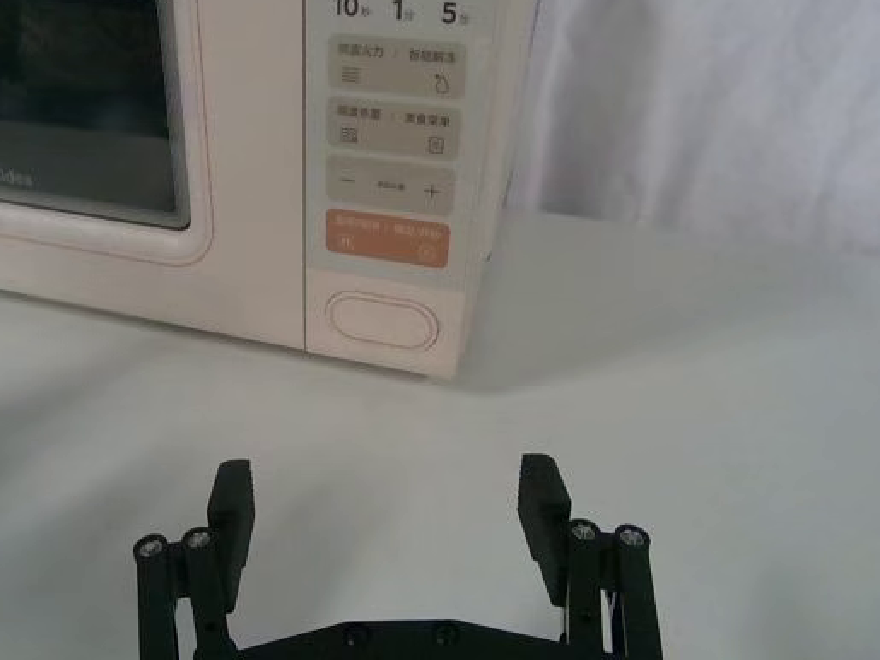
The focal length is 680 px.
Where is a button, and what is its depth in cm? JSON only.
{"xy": [376, 318], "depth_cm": 34.0}
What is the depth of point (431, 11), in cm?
26.7
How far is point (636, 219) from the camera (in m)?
0.630
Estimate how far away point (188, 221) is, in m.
0.350
